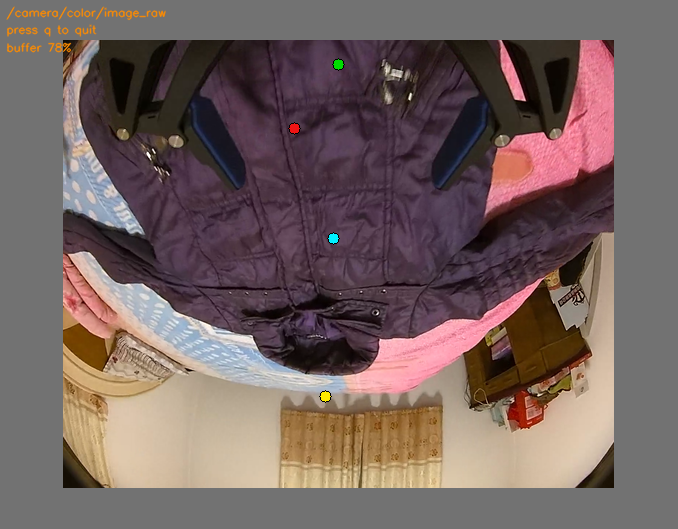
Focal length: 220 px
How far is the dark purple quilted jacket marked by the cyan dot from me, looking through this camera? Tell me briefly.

Around 20.9 cm.

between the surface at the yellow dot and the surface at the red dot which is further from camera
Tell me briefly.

The surface at the yellow dot is the more distant one.

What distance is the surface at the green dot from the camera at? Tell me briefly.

It's roughly 9.6 cm from the lens.

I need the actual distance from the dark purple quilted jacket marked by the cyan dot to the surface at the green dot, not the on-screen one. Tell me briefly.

They're about 14.9 cm apart.

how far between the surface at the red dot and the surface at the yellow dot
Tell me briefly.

Just about 218.8 cm.

